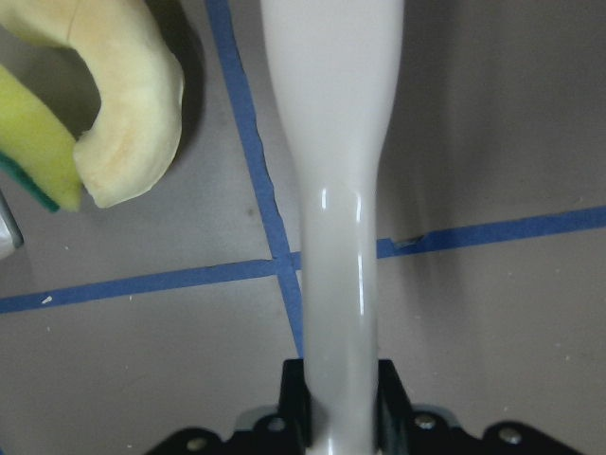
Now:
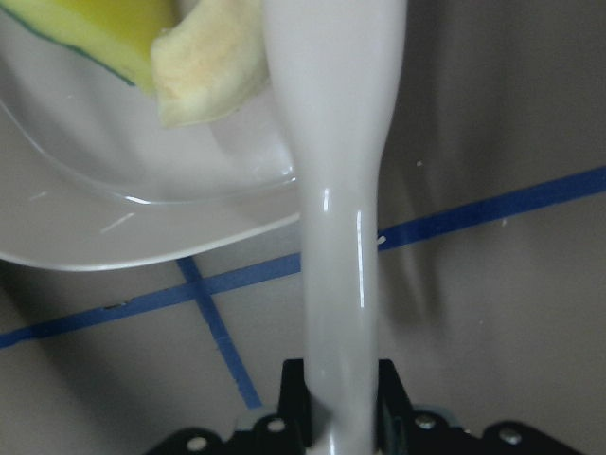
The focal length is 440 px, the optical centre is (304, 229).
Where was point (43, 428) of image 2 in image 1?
out of view
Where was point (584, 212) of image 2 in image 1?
[184, 298]
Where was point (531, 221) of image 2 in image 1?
[151, 299]
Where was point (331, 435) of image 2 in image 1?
moved
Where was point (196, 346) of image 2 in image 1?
out of view
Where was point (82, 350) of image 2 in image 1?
out of view
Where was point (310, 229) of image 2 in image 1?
moved
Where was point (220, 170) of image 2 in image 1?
out of view
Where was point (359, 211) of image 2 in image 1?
moved
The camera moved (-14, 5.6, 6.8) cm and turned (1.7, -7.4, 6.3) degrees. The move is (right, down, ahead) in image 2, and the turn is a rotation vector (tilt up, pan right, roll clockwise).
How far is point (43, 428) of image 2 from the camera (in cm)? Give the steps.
In image 1: out of view, so can't triangulate
Estimated depth: about 30.2 cm
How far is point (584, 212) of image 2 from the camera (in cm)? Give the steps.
In image 1: (184, 298)
Lens distortion: small
Without the rotation = (184, 298) rotated by (-1.7, 7.4, -6.3) degrees = (251, 319)
Shift in x = 251 - 584 = -333 px
Pixels from centre = 251 - 304 = -53 px
Depth = (focal length * move right - pixels from centre * move ahead) / shift = (440 * (-14) - (-53) * 6.8) / (-333) = (-6160 - (-360.4)) / (-333) = -5799.6 / (-333) = 17.4 cm
